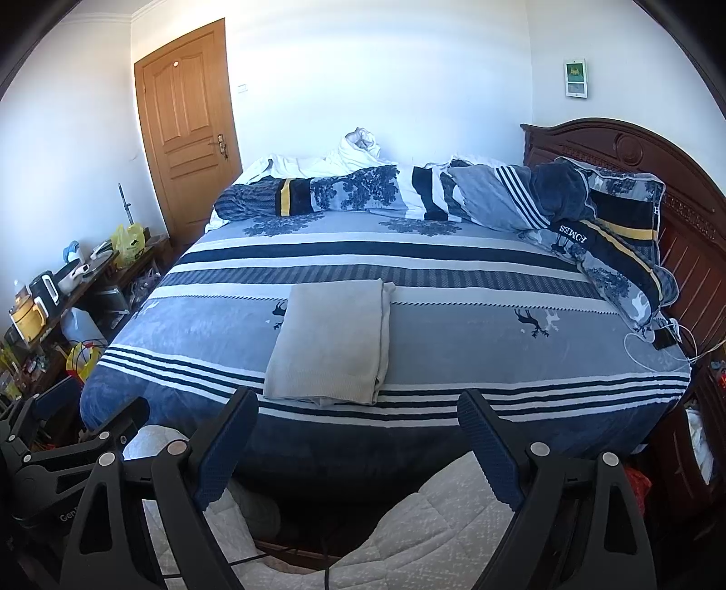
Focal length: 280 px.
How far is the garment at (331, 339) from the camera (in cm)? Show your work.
True span ~ 22.0 cm
Opposite edges: (279, 335), (388, 345)
Span in the image = sqrt((388 - 279)**2 + (345 - 335)**2) = 109 px
Depth = focal length * true span / span in the image = 280 * 22.0 / 109 = 56.5 cm
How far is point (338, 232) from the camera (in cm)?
102.3
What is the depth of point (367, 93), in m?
1.576
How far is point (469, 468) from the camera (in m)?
0.315
